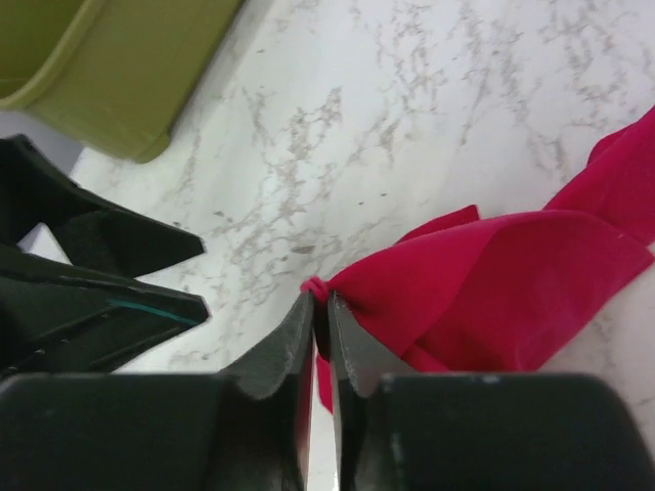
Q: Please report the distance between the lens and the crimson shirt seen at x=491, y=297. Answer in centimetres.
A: 25.8 centimetres.
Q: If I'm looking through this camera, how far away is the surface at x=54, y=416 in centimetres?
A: 3.2 centimetres.
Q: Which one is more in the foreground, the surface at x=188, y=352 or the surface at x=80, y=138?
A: The surface at x=188, y=352.
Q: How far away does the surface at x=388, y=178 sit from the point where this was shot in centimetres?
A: 37.3 centimetres.
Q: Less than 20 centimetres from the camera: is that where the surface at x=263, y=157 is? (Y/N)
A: N.
